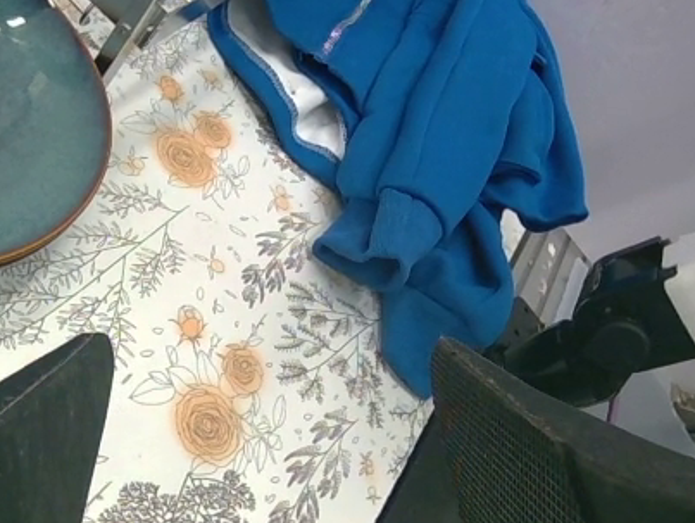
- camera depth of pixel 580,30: 684 mm
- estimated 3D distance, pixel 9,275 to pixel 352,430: 214 mm
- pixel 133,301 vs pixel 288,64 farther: pixel 288,64
